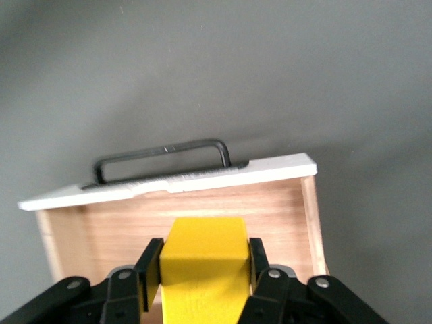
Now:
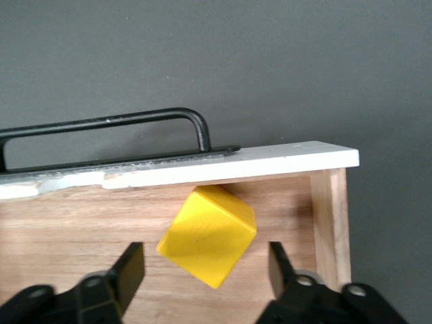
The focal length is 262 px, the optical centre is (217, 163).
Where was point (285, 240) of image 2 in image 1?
[285, 222]
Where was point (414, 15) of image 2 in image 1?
[390, 45]
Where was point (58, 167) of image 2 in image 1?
[136, 177]
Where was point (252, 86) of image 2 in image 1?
[263, 108]
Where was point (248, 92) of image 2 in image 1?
[261, 113]
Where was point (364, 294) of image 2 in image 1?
on the gripper
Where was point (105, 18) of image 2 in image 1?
[153, 65]
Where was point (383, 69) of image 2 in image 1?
[367, 88]
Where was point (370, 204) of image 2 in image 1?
[364, 195]
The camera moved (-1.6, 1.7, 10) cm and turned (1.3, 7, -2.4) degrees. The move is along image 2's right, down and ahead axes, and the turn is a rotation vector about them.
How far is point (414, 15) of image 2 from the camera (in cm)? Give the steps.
Match in image 1: (390, 45)
Lens distortion: small
Corrected for the turn = (390, 45) rotated by (-1.3, -7, 2.4) degrees = (350, 66)
Parallax in x = 350 - 414 = -64 px
Pixels from centre = 350 - 217 = 133 px
Depth = (focal length * move right - pixels from centre * move ahead) / parallax = (262 * (-1.6) - 133 * 10) / (-64) = (-419.2 - 1330) / (-64) = -1749.2 / (-64) = 27.3 cm
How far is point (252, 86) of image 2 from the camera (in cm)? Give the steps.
Match in image 1: (263, 108)
Lens distortion: small
Corrected for the turn = (263, 108) rotated by (-1.3, -7, 2.4) degrees = (233, 116)
Parallax in y = 116 - 86 = 30 px
Pixels from centre = 116 - 163 = -47 px
Depth = (focal length * move down - pixels from centre * move ahead) / parallax = (262 * 1.7 - (-47) * 10) / 30 = (445.4 - (-470)) / 30 = 915.4 / 30 = 30.5 cm
